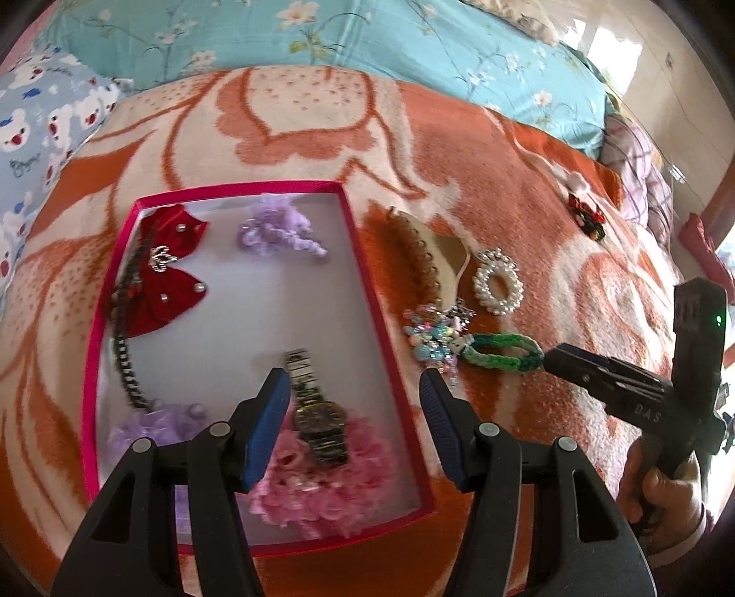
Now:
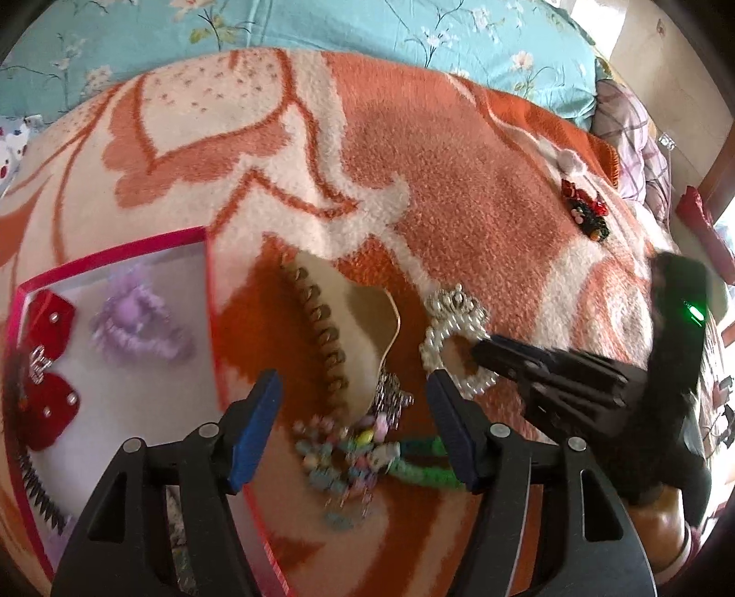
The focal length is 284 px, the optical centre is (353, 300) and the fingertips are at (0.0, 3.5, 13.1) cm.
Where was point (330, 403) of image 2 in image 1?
[428, 300]
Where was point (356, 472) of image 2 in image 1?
[447, 349]
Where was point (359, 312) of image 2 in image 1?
[443, 249]
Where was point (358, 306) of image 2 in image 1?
[442, 245]
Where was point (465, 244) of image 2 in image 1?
[500, 226]
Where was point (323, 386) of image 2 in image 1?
[421, 291]
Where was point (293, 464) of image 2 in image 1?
[403, 341]
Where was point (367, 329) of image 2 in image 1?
[448, 259]
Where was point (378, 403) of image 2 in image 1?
[454, 311]
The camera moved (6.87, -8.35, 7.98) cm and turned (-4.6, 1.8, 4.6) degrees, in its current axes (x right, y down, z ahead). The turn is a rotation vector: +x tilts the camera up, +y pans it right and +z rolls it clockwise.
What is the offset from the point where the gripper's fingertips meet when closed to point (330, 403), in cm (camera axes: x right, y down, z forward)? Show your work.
In image 1: (428, 300)
Lens distortion: small
Without the rotation = (428, 300) rotated by (4.6, -1.8, -4.6) degrees = (418, 272)
Shift in y = 272 - 403 = -131 px
Pixels from centre = 272 - 300 = -28 px
Depth = (focal length * move down - pixels from centre * move ahead) / shift = (284 * (-8.35) - (-28) * 7.98) / (-131) = (-2371.4 - (-223.44)) / (-131) = -2147.96 / (-131) = 16.4 cm
Right of the camera ≈ -1.4 cm
Down from the camera ≈ 6.3 cm
Offset = (right, down, depth) - fingertips = (-1.4, 6.3, 16.4) - (0.0, 3.5, 13.1) = (-1.4, 2.8, 3.3) cm
If I closed now, would that point be between the fingertips? no
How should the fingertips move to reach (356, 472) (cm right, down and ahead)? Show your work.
In image 1: (447, 349)
Lens distortion: too large to triangulate
Depth ≈ 14.4 cm
Right of the camera ≈ 0.2 cm
Down from the camera ≈ 10.1 cm
Offset = (right, down, depth) - fingertips = (0.2, 10.1, 14.4) - (0.0, 3.5, 13.1) = (0.2, 6.6, 1.3) cm
If I closed now, would that point be between the fingertips? no
